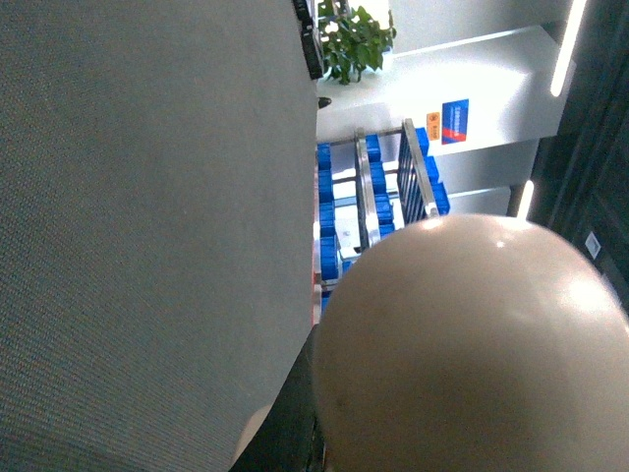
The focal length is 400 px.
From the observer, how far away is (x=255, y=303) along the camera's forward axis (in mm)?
462

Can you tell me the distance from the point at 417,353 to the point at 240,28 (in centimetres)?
62.9

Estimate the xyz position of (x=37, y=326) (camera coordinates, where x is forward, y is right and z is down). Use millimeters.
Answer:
(175, -129, 38)

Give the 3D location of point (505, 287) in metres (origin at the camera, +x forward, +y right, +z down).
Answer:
(0.073, 0.033, 0.008)

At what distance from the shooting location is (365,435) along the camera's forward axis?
0.070 m

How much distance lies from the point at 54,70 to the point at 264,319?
1.122ft

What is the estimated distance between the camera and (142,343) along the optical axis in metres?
0.244

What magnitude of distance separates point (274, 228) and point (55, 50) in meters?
0.402

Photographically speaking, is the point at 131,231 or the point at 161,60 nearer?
the point at 131,231

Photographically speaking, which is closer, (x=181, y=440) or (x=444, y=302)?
(x=444, y=302)

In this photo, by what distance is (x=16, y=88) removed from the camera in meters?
0.183

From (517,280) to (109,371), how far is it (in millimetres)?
217

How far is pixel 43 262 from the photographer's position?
0.602 feet

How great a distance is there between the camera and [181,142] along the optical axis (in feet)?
1.115

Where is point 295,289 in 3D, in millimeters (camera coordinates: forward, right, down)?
(664, -50, 78)

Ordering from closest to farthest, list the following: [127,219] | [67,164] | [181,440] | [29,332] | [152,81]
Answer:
[29,332] → [67,164] → [127,219] → [181,440] → [152,81]

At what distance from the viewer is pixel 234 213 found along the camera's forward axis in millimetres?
440

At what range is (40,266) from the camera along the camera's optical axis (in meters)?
0.181

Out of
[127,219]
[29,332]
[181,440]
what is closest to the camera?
[29,332]

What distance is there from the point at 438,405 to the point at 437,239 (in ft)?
0.105

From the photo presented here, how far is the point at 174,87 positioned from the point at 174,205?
113mm

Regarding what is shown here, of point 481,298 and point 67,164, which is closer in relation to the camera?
point 481,298

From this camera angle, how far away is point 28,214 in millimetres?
179
